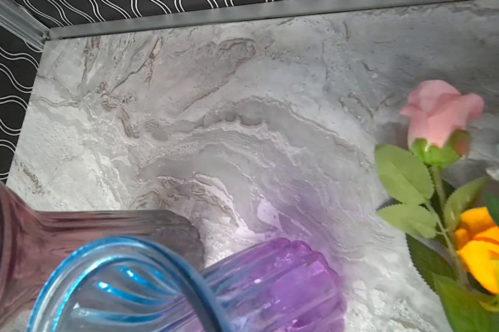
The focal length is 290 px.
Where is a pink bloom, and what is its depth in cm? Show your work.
Position in the image: (440, 111)
Edge pixels: (416, 88), (453, 131)
Span in the image = sqrt((453 - 416)^2 + (131 - 88)^2) = 57 px
Physical span ≈ 4.4 cm
Distance = focal length * physical span / span in the image = 290 * 4.4 / 57 = 22.4 cm
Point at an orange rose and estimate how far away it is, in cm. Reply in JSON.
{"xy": [486, 251], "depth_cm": 21.0}
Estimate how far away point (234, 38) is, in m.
0.380
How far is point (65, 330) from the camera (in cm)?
12.5
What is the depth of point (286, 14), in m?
0.370
